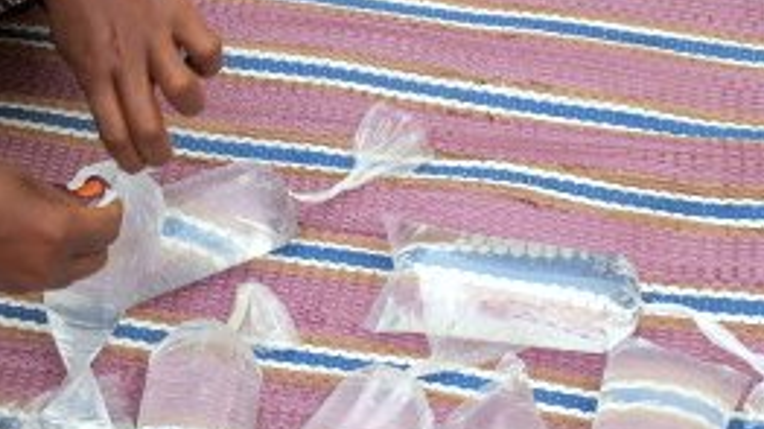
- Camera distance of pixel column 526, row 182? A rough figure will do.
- about 4ft
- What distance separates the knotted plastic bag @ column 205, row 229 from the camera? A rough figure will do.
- about 4ft
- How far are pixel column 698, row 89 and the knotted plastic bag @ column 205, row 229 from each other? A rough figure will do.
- about 1ft
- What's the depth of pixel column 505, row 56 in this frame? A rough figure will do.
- about 5ft
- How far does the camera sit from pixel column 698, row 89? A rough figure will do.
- about 4ft
